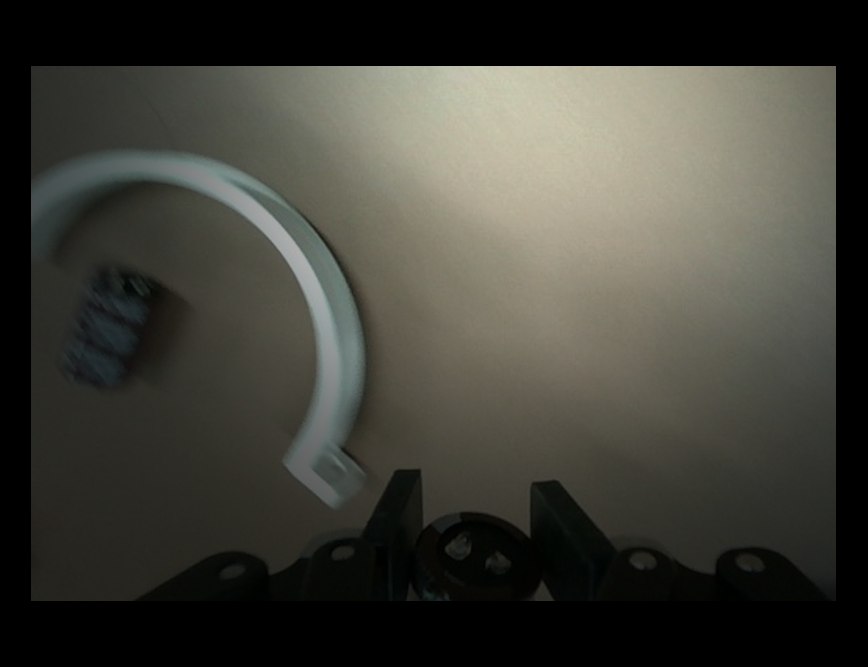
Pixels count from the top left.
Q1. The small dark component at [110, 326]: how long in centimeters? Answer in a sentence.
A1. The object referred to as the small dark component at [110, 326] is roughly 5.2 centimetres long.

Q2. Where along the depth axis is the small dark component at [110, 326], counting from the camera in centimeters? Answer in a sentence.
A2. The small dark component at [110, 326] has a depth from the camera of 25.1 centimetres.

